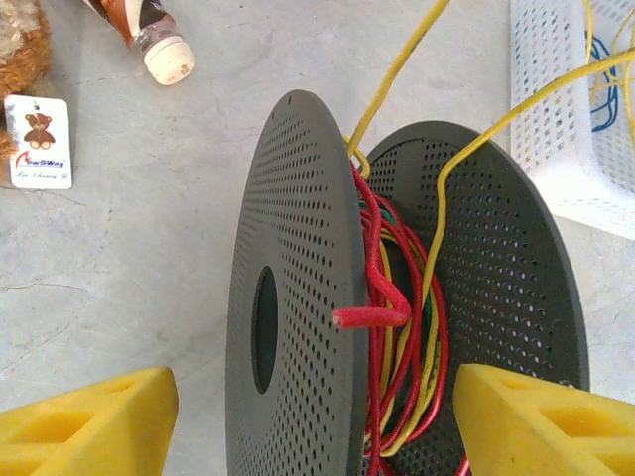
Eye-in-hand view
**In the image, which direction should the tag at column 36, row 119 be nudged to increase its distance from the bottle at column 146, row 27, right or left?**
Left

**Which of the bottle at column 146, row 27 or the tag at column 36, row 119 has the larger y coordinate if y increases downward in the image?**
The tag

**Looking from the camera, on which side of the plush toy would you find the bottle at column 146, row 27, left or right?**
Right

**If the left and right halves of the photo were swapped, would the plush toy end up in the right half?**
Yes

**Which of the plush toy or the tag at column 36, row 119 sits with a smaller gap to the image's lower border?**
The tag

